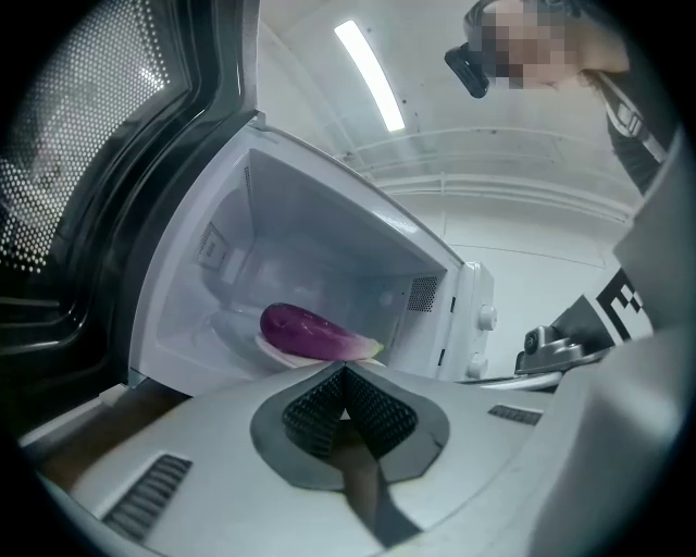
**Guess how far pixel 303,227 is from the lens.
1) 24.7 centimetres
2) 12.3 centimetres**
1) 24.7 centimetres

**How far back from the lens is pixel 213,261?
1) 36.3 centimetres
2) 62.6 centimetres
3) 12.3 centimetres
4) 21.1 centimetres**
4) 21.1 centimetres

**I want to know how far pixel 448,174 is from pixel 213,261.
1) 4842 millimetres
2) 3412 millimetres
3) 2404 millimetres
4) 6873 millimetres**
3) 2404 millimetres

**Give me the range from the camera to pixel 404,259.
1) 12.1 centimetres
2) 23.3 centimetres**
2) 23.3 centimetres

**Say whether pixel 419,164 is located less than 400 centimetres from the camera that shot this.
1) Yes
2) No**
1) Yes

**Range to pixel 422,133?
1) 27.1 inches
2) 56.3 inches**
2) 56.3 inches

